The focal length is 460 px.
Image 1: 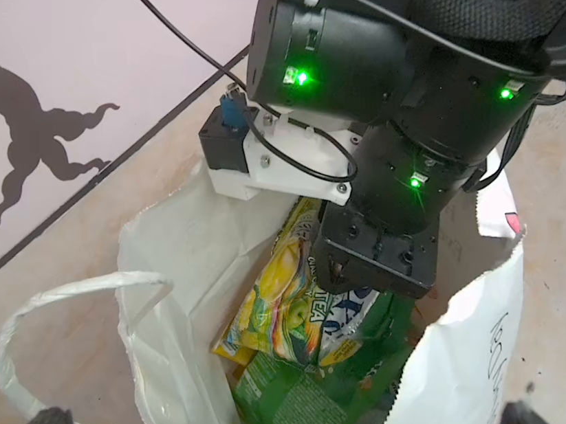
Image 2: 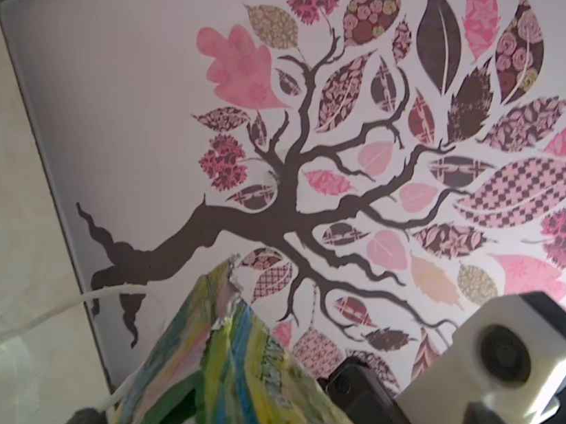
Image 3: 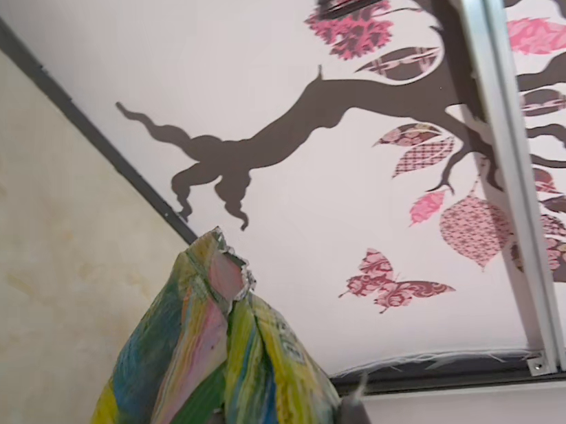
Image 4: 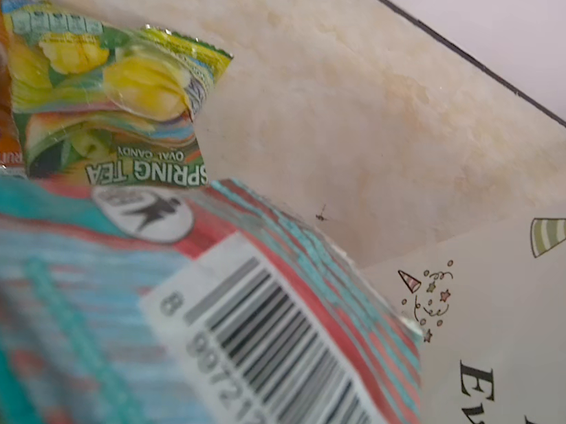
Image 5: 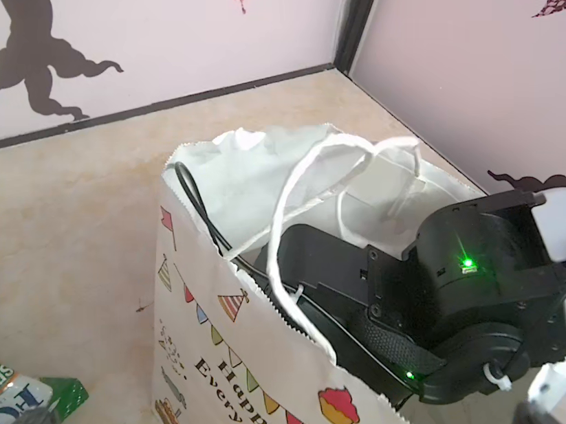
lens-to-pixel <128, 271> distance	20.8 in
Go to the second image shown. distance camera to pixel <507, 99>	26.3 in
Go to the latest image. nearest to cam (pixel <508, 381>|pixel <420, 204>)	pixel <508, 381>
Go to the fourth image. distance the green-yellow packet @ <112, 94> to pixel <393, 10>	19.0 in
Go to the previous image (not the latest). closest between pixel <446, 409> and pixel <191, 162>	pixel <446, 409>
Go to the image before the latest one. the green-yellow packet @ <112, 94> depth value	9.1 in
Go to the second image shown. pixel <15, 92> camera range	28.1 in
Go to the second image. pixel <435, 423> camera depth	8.1 in
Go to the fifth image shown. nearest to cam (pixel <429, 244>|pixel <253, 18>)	pixel <429, 244>
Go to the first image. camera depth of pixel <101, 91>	27.5 in
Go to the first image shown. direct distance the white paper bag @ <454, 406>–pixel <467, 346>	1.4 in
